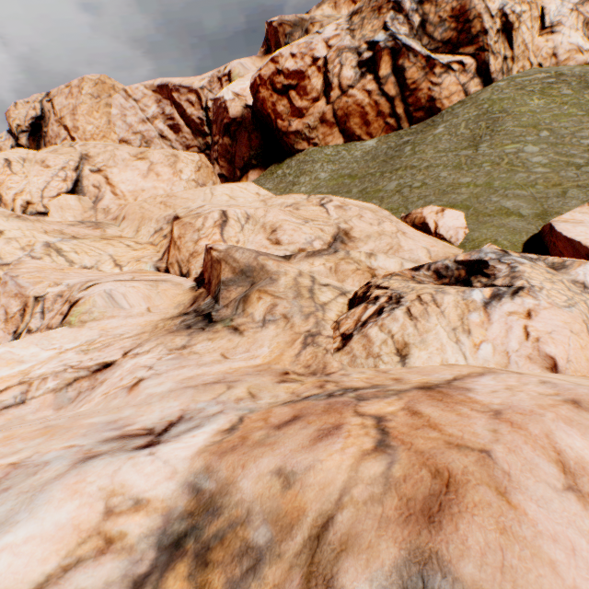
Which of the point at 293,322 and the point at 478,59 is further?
the point at 478,59

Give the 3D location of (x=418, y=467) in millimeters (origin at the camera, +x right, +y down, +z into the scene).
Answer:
(797, 1111, 1896)

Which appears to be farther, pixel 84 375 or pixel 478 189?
pixel 478 189

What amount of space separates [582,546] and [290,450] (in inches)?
72.0

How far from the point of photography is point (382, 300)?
21.9 feet

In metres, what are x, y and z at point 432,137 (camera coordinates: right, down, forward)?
(12.43, -14.18, 26.61)

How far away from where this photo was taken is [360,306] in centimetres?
709

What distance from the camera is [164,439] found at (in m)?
3.33

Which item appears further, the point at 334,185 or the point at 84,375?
the point at 334,185

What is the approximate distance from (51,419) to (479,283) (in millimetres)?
9094

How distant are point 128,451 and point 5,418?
17.5 feet

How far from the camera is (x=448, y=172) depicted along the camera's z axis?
20422mm

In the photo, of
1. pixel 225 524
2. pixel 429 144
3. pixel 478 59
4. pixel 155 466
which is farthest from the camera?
pixel 478 59

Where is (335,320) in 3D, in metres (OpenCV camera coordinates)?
(1.09, 0.70, 7.82)

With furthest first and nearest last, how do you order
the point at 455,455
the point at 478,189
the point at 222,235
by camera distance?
the point at 478,189, the point at 222,235, the point at 455,455

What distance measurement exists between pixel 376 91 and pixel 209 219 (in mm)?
28640

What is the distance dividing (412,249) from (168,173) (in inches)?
1002

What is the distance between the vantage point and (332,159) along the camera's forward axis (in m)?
32.4

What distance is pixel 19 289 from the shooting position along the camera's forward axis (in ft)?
39.8

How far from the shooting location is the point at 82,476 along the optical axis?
2.73 metres

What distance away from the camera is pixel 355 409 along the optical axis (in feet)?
10.1

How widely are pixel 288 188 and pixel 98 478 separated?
101 feet

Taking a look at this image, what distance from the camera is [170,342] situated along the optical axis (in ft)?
26.8
